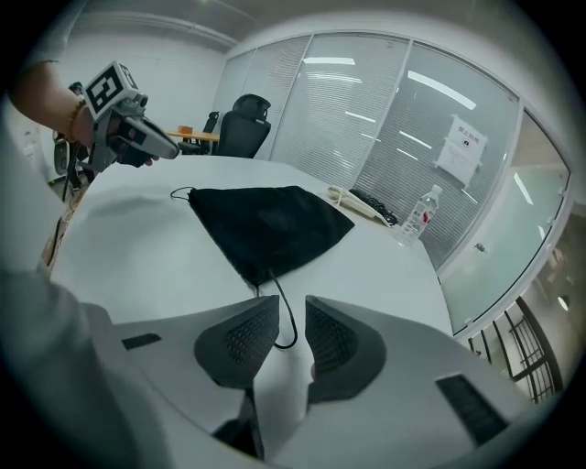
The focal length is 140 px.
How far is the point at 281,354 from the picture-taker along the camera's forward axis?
0.320 feet

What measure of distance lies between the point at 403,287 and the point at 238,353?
1.000 feet

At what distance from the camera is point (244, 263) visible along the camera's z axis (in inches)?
6.16

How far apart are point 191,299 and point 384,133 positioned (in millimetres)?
1445

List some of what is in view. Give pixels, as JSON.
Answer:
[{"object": "water bottle", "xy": [418, 215]}]

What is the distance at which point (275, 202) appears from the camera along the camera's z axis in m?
0.313

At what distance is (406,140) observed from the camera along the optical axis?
31.54 inches

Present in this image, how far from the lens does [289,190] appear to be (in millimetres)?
414

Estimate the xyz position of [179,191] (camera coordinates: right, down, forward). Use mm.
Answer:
(-243, -85, 242)

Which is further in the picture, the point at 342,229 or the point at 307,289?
the point at 342,229

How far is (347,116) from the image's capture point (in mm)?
998

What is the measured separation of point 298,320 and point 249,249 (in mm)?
103

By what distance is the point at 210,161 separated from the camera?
18.58 inches

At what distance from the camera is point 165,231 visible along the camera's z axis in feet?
0.510

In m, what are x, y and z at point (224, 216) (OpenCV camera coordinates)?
(-0.112, -0.024, 0.212)

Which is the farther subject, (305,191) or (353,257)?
(305,191)

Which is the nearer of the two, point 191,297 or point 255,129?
point 191,297

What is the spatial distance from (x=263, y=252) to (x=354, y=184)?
1257mm
